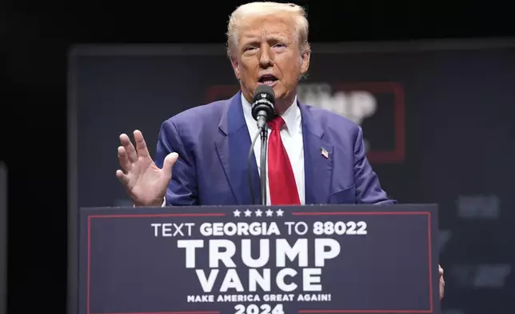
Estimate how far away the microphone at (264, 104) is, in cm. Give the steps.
Edge pixels: (261, 84), (262, 130)
Actual size parallel to the image plane ≈ 10.9 cm
Apparent size = √((262 - 261)² + (130 - 84)²) = 46 px
Focal length ≈ 1880 px
Distance from the camera = focal length × actual size / apparent size = 1880 × 10.9 / 46 = 445.5 cm
